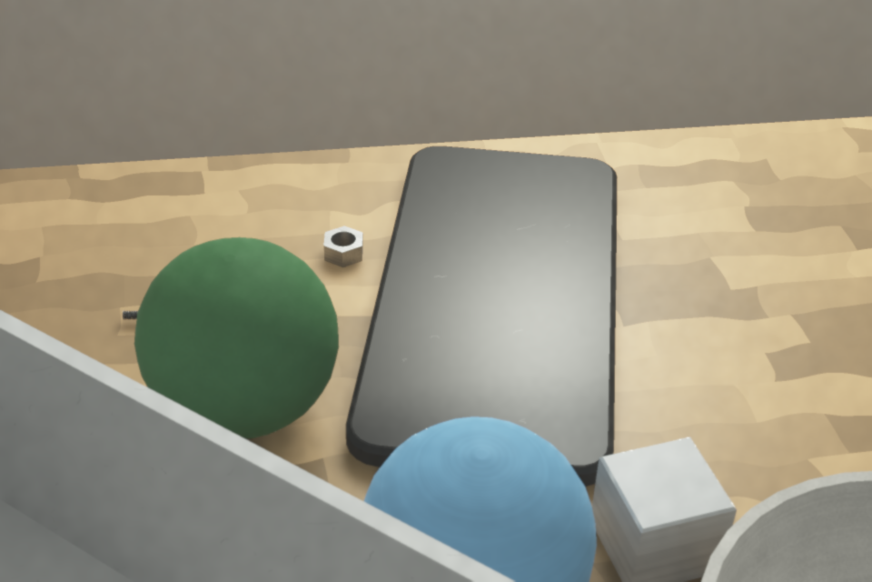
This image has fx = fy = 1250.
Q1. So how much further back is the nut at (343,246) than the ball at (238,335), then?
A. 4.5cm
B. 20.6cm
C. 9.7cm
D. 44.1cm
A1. C

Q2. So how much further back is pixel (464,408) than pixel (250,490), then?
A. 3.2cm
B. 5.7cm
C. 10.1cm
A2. C

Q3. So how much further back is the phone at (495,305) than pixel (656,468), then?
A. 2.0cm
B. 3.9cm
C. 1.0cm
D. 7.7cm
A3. D

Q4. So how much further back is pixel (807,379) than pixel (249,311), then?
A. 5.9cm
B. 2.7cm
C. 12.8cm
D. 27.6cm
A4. A

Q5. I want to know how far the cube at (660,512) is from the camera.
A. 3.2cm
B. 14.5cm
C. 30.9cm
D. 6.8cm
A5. C

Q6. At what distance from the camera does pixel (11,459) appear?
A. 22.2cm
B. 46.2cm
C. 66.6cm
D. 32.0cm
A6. D

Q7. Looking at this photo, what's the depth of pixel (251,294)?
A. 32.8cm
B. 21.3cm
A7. A

